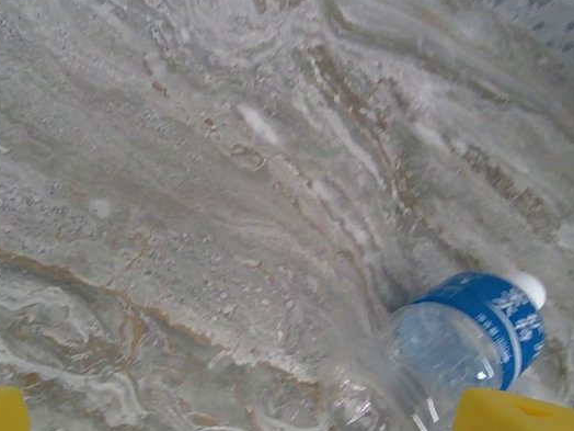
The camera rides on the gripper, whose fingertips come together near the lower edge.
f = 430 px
side offset from the gripper to the blue-labelled bottle @ (454, 349) - right by 0.11 metres
fingertip approach distance the blue-labelled bottle @ (454, 349) - 0.10 metres
